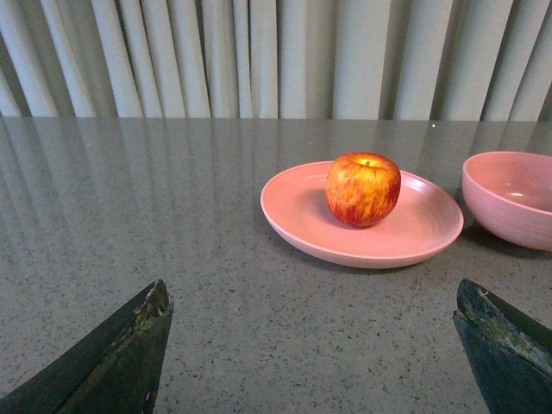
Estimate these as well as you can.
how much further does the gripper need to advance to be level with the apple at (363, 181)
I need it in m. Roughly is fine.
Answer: 0.20 metres or so.
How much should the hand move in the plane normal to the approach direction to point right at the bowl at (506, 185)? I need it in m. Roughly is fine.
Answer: The sideways and vertical offset from the gripper's axis to the bowl at (506, 185) is 0.25 metres right and 0.10 metres down.
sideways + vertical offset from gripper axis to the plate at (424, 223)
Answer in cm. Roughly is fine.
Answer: Shift 14 centimetres right and 11 centimetres down.
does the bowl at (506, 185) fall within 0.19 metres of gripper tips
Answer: No.
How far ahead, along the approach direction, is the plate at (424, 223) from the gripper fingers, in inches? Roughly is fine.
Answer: 8 inches forward.
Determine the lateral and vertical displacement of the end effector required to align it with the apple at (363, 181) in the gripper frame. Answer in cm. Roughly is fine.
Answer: It's 7 centimetres right and 6 centimetres down in the gripper's frame.
